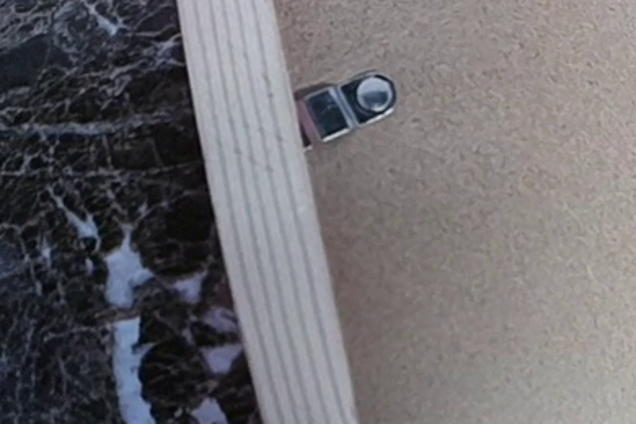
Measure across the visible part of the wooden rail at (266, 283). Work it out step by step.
True span: about 1.6 cm
Endpoints: (232, 291), (327, 271)
Span in pixels = sqrt((327 - 232)^2 + (291 - 271)^2) = 97 px
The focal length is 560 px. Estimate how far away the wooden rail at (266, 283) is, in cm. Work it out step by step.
Distance from the camera = focal length * true span / span in pixels = 560 * 1.6 / 97 = 9.2 cm
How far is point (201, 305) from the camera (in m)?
0.096
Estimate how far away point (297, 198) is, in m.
0.091
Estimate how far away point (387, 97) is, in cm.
9.5
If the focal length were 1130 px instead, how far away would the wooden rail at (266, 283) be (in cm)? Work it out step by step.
Distance from the camera = focal length * true span / span in pixels = 1130 * 1.6 / 97 = 18.6 cm
